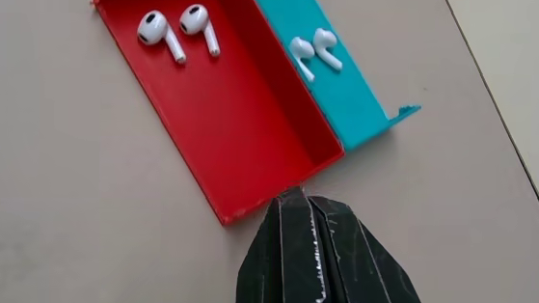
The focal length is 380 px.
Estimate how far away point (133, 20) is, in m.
0.215
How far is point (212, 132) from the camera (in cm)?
21.5
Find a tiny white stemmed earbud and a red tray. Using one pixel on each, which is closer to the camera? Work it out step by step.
Tiny white stemmed earbud: pixel (324, 40), depth: about 26.1 cm
Red tray: pixel (251, 133), depth: about 22.5 cm
Comparison: 22.5 < 26.1
Closer to the camera: red tray
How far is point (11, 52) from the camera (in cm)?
18.7
